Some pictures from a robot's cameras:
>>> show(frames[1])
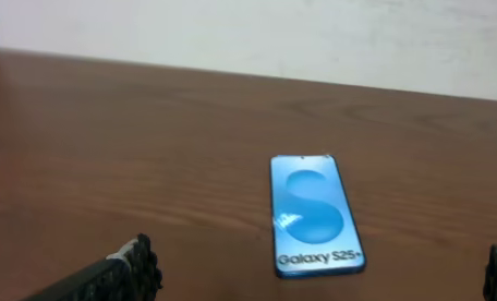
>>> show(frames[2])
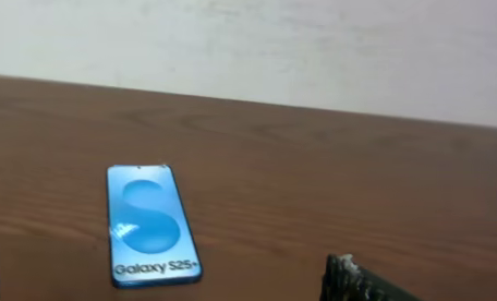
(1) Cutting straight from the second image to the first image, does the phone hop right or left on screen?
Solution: right
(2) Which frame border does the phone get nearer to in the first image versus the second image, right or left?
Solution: right
